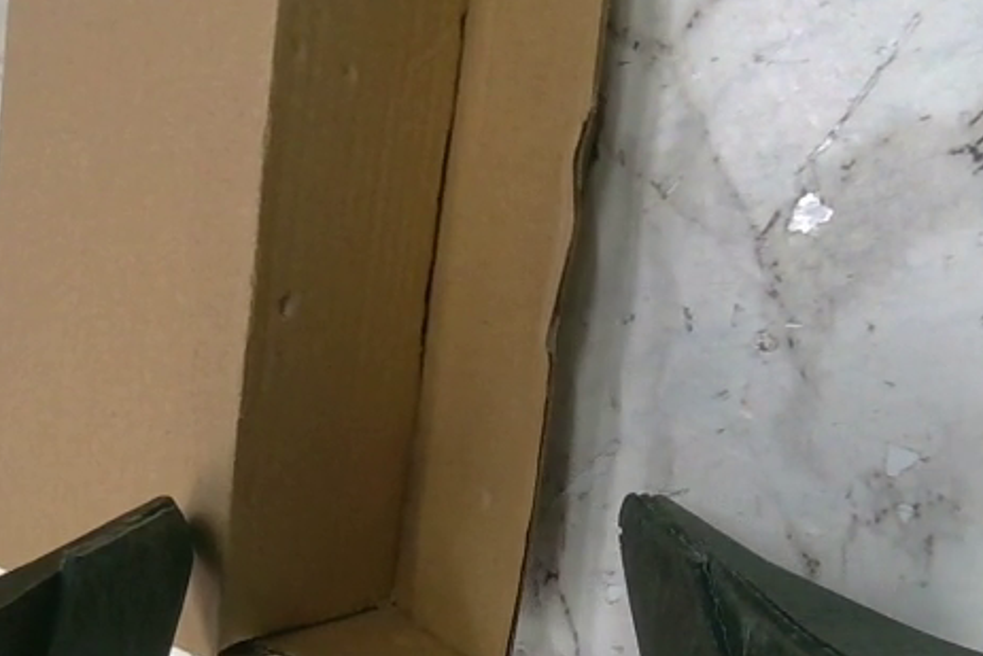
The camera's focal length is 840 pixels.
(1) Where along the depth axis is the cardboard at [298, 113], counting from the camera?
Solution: About 146 mm.
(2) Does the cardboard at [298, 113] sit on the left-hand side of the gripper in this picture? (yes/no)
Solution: Yes.
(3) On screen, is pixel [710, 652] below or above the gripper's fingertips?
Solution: Below.
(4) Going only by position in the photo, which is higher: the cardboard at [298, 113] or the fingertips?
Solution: The cardboard at [298, 113].
